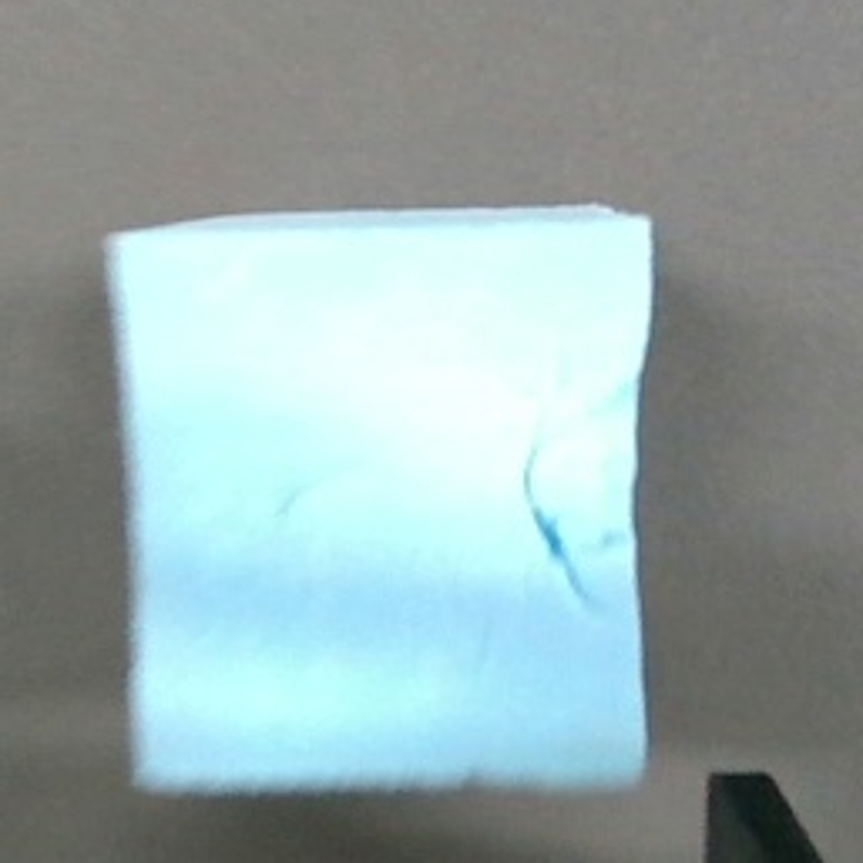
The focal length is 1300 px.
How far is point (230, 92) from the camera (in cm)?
19.4
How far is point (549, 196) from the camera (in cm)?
19.4
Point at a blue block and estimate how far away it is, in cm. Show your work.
Position in the image: (381, 404)
Edges: (133, 503), (630, 495)
Size in pixels = √((630 - 133)² + (503 - 495)²) = 497 px
Actual size ≈ 6.1 cm
Depth = focal length · actual size / size in pixels = 1300 · 6.1 / 497 = 16.0 cm
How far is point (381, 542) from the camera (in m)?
0.16
